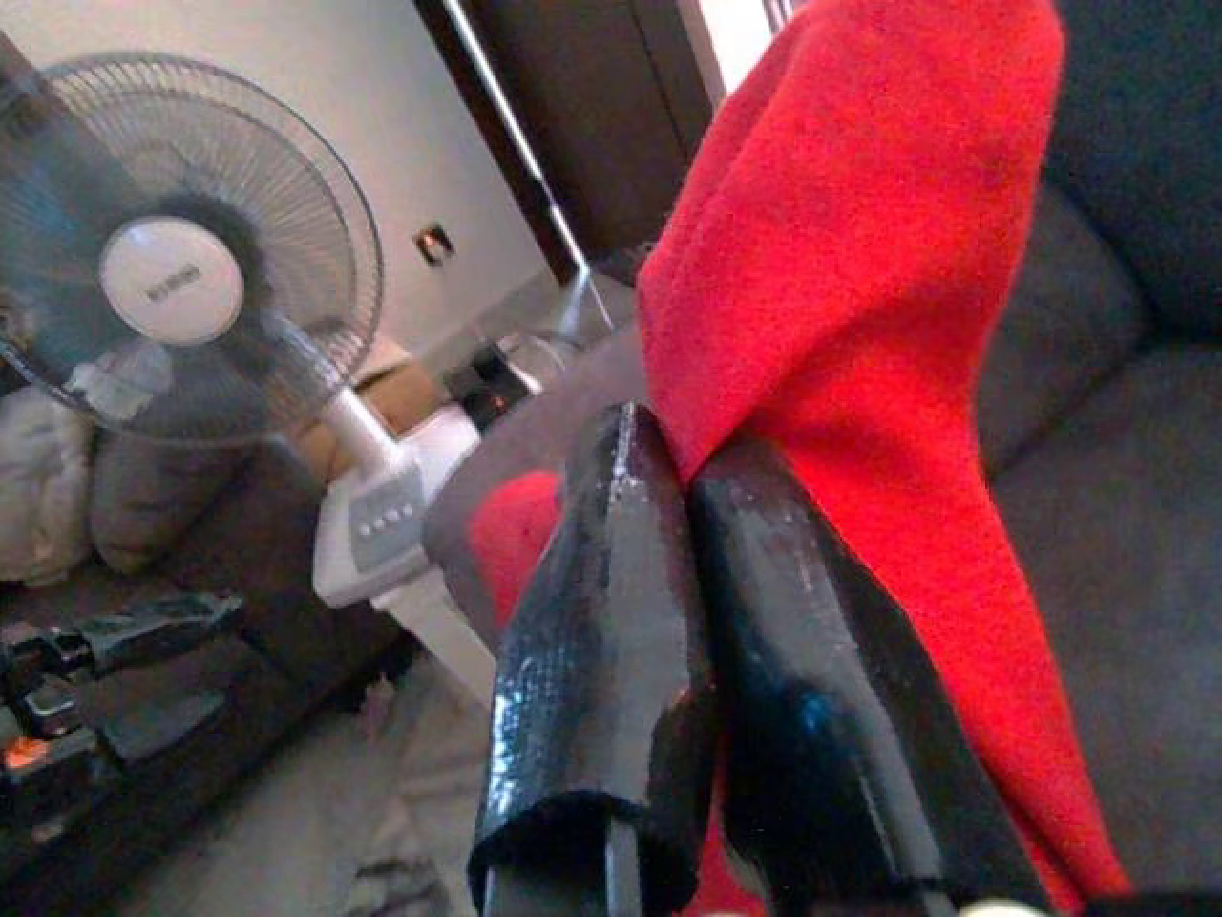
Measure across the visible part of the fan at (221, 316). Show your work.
Actual size ≈ 34.5 cm
Endpoints: (133, 435), (339, 159)
Size in the image = √((339 − 133)² + (435 − 159)²) = 344 px
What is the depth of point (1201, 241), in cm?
50.3
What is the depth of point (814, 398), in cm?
8.9
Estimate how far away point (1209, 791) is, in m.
0.32
